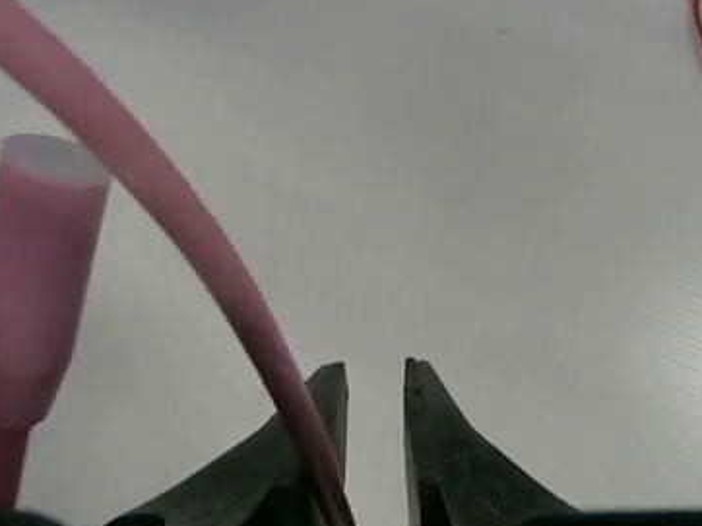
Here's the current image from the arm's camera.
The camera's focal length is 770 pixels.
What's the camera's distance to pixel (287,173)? 418 mm.
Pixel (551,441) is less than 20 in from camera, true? Yes.
